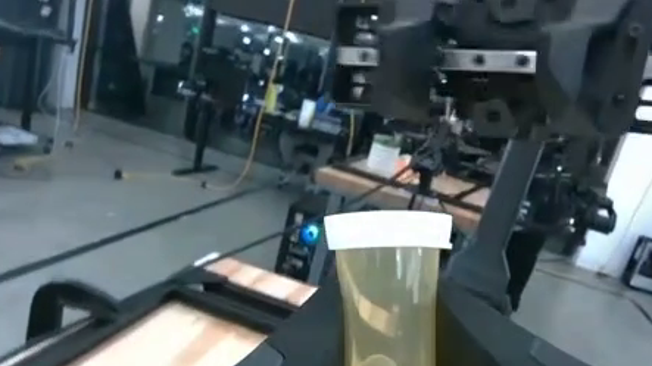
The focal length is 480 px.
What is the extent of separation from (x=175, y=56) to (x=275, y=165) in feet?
5.315

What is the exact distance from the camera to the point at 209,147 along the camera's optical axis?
5.194 metres

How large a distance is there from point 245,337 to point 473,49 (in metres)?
0.472

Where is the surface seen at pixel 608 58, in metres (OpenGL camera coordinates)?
(0.113, 0.050, -0.190)

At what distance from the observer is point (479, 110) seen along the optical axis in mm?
240

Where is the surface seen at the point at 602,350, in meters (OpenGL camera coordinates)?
(1.865, -1.130, -3.058)

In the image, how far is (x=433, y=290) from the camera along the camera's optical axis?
93mm

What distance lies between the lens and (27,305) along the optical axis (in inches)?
80.73

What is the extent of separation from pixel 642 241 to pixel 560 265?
82.2 centimetres

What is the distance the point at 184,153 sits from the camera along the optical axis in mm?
5305

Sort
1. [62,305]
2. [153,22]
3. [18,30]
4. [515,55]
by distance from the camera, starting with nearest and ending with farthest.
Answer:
[515,55] → [62,305] → [18,30] → [153,22]

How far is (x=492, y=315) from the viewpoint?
82 millimetres

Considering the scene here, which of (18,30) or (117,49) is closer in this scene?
(18,30)

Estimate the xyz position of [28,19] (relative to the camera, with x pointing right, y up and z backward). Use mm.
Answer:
(-2417, 1320, -4033)

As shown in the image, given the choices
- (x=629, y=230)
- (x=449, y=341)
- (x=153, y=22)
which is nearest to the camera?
(x=449, y=341)

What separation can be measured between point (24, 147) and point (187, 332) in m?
4.173

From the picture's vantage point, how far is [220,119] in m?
5.065

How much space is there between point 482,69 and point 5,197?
11.907 feet

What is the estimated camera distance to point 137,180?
13.966ft

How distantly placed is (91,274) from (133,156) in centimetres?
271.3

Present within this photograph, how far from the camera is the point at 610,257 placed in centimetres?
485.4

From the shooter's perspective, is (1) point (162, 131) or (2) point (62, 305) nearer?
(2) point (62, 305)

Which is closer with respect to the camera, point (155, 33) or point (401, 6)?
point (401, 6)
